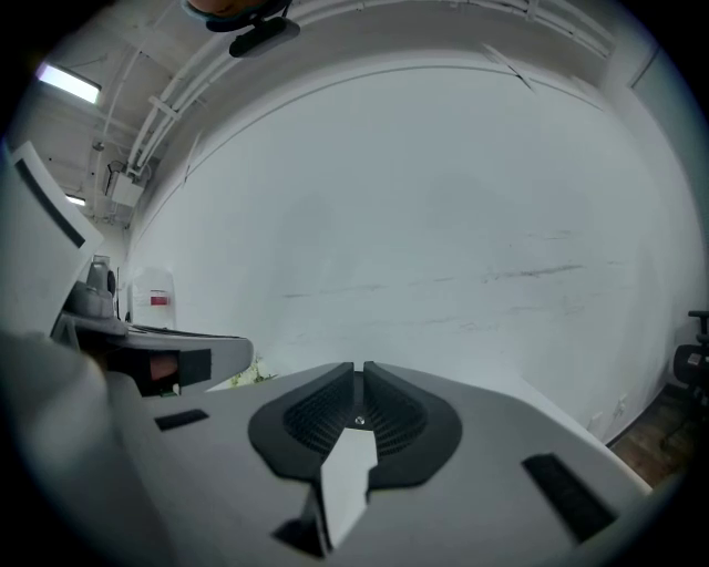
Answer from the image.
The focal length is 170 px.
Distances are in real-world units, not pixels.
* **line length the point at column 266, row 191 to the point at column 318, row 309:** 528 millimetres
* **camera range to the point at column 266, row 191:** 585 millimetres
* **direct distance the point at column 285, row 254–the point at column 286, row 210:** 161 millimetres
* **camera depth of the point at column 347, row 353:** 456 millimetres
